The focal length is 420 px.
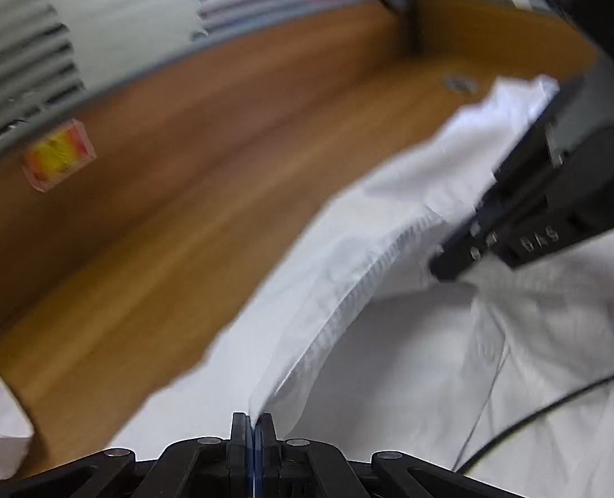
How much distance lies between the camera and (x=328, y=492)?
0.07 metres

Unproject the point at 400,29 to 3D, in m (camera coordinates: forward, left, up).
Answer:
(0.688, -0.177, 0.401)

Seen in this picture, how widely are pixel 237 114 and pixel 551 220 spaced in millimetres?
380

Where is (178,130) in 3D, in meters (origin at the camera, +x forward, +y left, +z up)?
(0.406, 0.126, 0.123)

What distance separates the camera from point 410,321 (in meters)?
0.25

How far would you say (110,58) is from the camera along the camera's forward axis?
14.15 inches

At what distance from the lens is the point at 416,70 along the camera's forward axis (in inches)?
26.24

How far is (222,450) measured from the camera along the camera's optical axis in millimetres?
94

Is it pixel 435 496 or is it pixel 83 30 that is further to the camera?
pixel 83 30

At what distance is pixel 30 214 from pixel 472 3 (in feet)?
2.55

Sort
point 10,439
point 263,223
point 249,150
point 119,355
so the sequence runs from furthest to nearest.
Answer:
point 249,150 > point 263,223 > point 119,355 > point 10,439

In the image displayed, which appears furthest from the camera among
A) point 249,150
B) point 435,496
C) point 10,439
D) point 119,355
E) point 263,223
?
point 249,150

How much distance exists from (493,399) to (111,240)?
34.7 cm

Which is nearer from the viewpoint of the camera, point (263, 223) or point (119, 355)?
point (119, 355)

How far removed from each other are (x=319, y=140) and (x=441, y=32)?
46.5 centimetres

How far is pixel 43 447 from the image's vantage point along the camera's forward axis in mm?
213

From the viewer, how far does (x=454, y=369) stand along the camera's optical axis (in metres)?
0.23

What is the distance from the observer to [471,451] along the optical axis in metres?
0.20

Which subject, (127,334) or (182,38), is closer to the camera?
(127,334)

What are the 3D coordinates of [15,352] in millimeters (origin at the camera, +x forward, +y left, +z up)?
(280, 236, -78)

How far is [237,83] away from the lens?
0.45m

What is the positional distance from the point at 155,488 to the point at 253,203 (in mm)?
335

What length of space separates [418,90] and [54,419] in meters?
0.60
